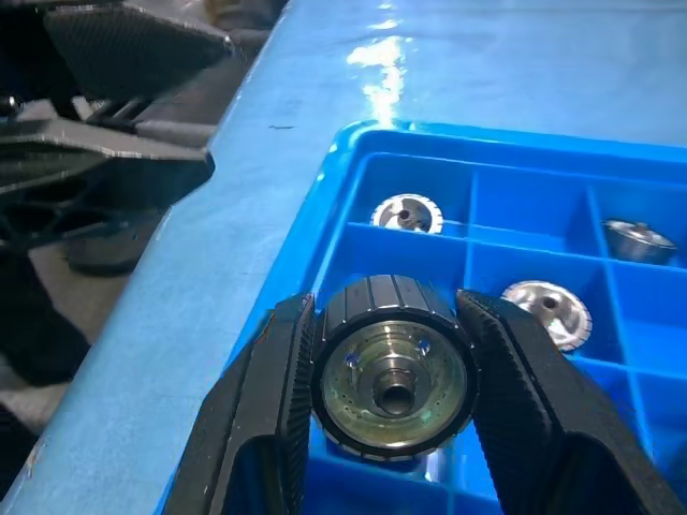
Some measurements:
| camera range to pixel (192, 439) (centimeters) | 6.2 |
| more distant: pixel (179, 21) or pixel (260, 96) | pixel (260, 96) |
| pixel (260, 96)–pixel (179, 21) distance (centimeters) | 25.7 |
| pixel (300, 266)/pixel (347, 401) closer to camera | pixel (347, 401) |
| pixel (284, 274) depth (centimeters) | 15.8 |
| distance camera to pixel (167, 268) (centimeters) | 23.3 |
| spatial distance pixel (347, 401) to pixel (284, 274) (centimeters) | 7.8 |
